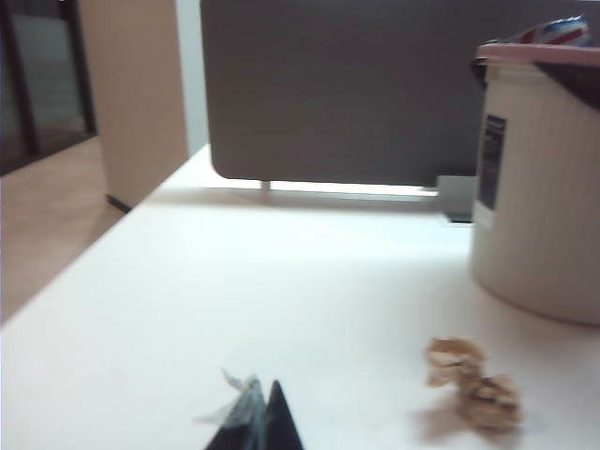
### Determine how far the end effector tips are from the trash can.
Around 39.2 cm to the trash can.

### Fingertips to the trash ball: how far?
The gap is 26.9 cm.

